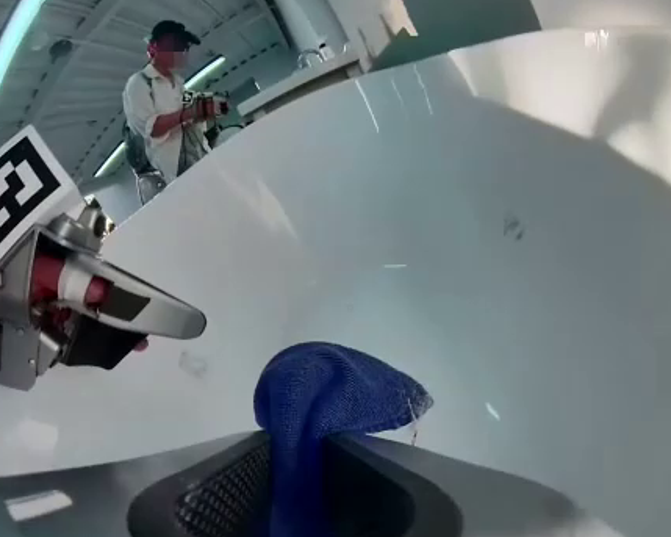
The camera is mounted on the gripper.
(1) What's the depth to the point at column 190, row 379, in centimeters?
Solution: About 30.1 cm
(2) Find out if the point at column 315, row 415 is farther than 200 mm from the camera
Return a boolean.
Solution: False
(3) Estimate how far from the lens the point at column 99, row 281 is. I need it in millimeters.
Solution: About 106 mm
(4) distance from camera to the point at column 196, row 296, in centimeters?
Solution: About 41.7 cm
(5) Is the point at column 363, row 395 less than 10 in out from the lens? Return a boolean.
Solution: True
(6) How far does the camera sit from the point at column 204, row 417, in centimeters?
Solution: About 27.7 cm
